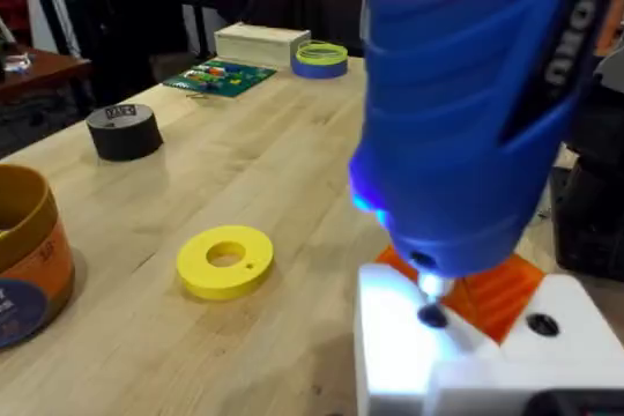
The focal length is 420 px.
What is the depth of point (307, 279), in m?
0.40
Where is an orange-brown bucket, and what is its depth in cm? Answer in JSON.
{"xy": [23, 264], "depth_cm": 30.7}
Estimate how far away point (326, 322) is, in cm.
35.8
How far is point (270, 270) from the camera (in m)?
0.41
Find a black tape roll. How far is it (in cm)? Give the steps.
Position in the image: (124, 126)
Endpoints: (94, 141), (155, 122)
Apparent span = √((155 − 94)² + (141 − 122)²) = 64 px
Actual span ≈ 8.2 cm
Distance from the camera = focal length × actual span / apparent span = 420 × 8.2 / 64 = 53.8 cm
